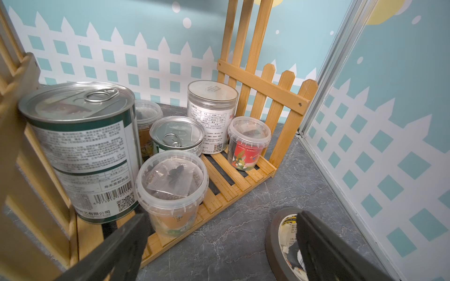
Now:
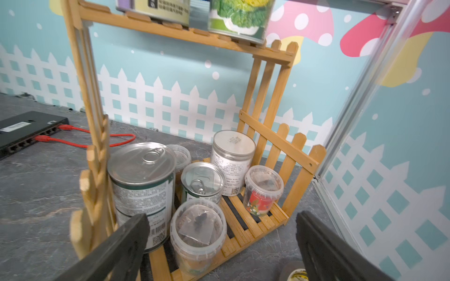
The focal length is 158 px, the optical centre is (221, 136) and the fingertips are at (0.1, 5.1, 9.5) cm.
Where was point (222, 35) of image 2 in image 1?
out of view
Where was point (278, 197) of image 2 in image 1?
[265, 145]
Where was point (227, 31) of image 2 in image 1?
out of view
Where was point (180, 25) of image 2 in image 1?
out of view
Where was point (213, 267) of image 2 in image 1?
[197, 225]
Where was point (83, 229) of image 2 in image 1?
out of view
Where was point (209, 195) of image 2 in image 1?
[186, 147]
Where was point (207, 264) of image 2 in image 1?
[188, 221]
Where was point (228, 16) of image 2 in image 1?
out of view
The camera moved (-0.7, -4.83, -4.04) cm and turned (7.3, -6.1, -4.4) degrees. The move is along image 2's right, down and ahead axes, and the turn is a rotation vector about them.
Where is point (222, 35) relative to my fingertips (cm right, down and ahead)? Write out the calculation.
In image 1: out of view, so can't triangulate
Depth by eye ~ 19.5 cm
Right of the camera ~ 0.1 cm
Down from the camera ~ -11.6 cm
From the fingertips = (right, down, depth) - fingertips = (0.1, -11.6, 19.5) - (0.1, 5.1, 9.5) = (0.0, -16.7, 10.0) cm
Between the fingers? no
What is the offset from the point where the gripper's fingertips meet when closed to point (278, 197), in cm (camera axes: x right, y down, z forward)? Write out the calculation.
In image 1: (265, 145)
Lens distortion: small, but non-square pixels can throw off triangulation
Depth by eye ~ 27.8 cm
Right of the camera ~ 10.0 cm
Down from the camera ~ 10.1 cm
From the fingertips = (right, down, depth) - fingertips = (10.0, 10.1, 27.8) - (0.1, 5.1, 9.5) = (9.9, 5.0, 18.3) cm
Between the fingers? no
